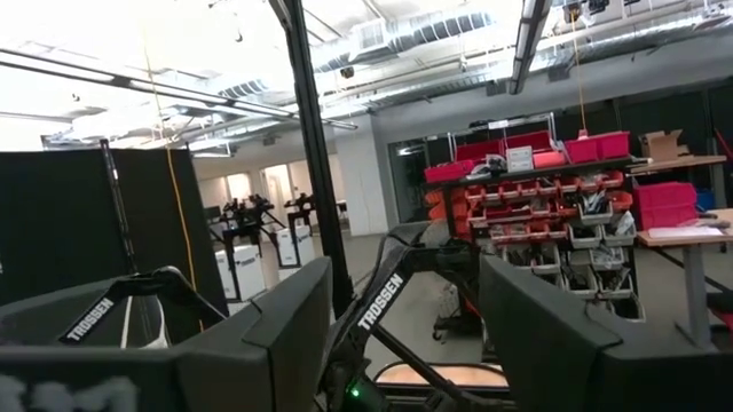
Question: For the spot at (88, 164) and the spot at (249, 284), whose distance to the camera is larger?
Answer: It's the spot at (249, 284).

Question: For the spot at (84, 210) and the spot at (340, 295), whose distance to the camera is larger?
Answer: It's the spot at (84, 210).

Question: For the spot at (553, 260) and the spot at (23, 22), whose distance to the camera is larger?
Answer: It's the spot at (23, 22).

